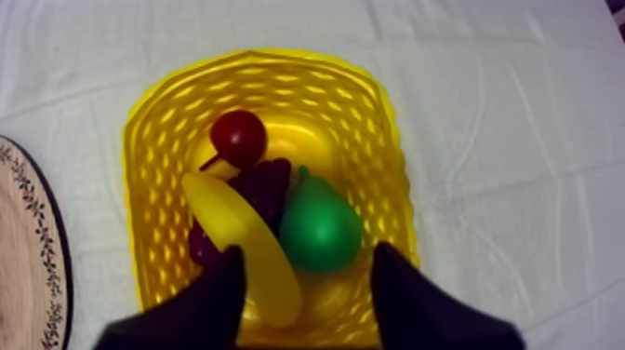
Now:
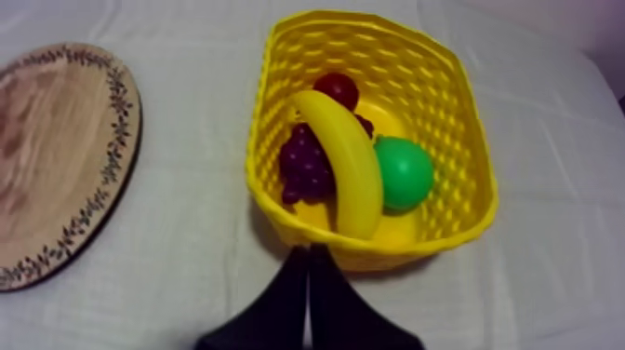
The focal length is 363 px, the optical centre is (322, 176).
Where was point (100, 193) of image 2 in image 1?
[55, 305]
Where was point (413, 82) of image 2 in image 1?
[331, 101]
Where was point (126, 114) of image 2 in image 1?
[42, 217]
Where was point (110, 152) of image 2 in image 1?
[45, 262]
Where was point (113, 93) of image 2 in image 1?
[23, 192]
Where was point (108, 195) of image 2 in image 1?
[61, 306]
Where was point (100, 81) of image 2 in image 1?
[9, 179]
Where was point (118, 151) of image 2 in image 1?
[51, 260]
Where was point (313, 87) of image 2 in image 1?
[210, 134]
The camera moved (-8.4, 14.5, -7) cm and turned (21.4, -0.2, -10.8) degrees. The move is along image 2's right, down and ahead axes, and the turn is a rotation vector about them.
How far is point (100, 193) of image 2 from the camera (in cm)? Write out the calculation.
Same point in image 1: (55, 305)
Lens distortion: too large to triangulate
Estimated depth ≈ 27.5 cm
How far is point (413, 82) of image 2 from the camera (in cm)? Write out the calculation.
Same point in image 1: (331, 101)
Lens distortion: small
Corrected for the turn = (331, 101) rotated by (-21.4, 0.2, 10.8) degrees = (333, 241)
Disparity in y = 241 - 82 = 159 px
Pixels from centre = 241 - 176 = 65 px
Depth = (focal length * move down - pixels from centre * move ahead) / disparity = (363 * 14.5 - 65 * (-7)) / 159 = (5263.5 - (-455)) / 159 = 5718.5 / 159 = 36.0 cm
